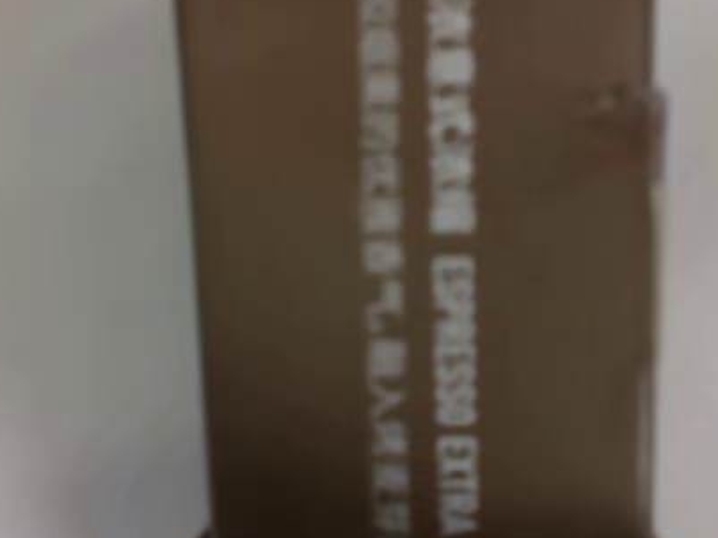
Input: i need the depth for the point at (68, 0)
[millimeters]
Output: 150 millimeters
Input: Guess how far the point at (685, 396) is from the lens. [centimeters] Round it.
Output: 15 centimeters
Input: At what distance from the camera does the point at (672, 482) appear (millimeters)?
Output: 152 millimeters
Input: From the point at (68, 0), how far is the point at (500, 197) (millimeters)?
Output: 96 millimeters
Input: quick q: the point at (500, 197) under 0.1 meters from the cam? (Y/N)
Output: Y
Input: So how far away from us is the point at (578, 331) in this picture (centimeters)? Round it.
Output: 7 centimeters
